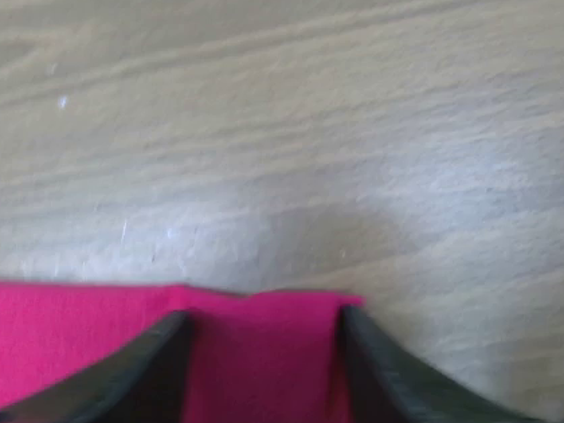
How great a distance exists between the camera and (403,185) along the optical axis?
15.1 centimetres

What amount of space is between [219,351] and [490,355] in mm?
77

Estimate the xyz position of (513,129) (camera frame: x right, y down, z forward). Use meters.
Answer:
(0.064, -0.023, 0.148)

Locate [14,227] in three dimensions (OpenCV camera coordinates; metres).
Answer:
(-0.084, 0.005, 0.165)

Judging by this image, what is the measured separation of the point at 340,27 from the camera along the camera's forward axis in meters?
0.157

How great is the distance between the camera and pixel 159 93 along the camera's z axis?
0.162 metres

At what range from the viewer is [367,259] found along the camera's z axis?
15.1 cm

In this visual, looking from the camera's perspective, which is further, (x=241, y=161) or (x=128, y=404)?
(x=241, y=161)

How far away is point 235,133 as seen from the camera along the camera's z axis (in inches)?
6.23

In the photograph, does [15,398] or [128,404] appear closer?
[128,404]

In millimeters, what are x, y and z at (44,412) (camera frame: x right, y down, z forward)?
(-35, 30, 76)

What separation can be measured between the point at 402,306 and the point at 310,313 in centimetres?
2.6

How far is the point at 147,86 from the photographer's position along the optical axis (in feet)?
0.534

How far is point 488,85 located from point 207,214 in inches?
3.44

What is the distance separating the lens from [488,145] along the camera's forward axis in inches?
5.85

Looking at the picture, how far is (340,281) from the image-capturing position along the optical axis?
0.151 metres

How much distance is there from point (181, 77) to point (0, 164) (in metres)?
0.064

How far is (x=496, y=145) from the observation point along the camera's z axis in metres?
0.148

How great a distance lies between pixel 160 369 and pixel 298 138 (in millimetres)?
78

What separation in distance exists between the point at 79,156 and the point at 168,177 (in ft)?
0.096

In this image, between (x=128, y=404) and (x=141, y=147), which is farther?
(x=141, y=147)
